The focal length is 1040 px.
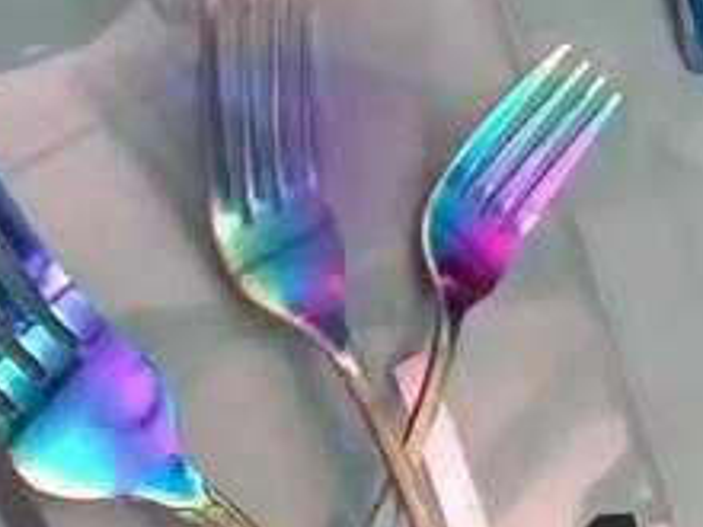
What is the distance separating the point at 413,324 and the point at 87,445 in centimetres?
6.8

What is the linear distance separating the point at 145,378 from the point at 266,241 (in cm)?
3.4

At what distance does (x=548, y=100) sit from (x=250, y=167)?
67mm

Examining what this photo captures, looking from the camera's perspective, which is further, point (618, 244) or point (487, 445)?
point (618, 244)

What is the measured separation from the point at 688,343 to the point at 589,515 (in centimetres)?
5.9

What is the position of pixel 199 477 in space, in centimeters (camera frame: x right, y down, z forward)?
(-2.3, 3.4, 17.0)

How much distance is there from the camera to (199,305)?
178 millimetres

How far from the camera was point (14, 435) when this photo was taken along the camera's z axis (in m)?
0.15

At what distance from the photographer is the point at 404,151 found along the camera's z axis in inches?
8.19

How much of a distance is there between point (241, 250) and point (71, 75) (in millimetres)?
36

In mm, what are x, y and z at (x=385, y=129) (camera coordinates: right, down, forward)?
(7, -25, 206)

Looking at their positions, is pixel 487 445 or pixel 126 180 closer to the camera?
pixel 126 180

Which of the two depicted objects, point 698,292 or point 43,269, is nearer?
point 43,269

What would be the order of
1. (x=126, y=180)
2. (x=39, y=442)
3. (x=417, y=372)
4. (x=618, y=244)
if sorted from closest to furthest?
(x=39, y=442), (x=126, y=180), (x=417, y=372), (x=618, y=244)

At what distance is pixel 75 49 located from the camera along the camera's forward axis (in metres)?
0.17

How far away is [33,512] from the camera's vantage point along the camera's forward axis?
158 mm

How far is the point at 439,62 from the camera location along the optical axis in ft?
0.71

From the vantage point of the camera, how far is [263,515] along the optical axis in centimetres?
17.9

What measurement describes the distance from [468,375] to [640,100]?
94mm

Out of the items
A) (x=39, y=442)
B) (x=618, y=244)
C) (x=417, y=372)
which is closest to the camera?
(x=39, y=442)

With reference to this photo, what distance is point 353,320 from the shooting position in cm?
19.4

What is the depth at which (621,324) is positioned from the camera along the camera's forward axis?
9.58 inches

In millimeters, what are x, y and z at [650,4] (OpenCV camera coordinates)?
(77, -67, 264)
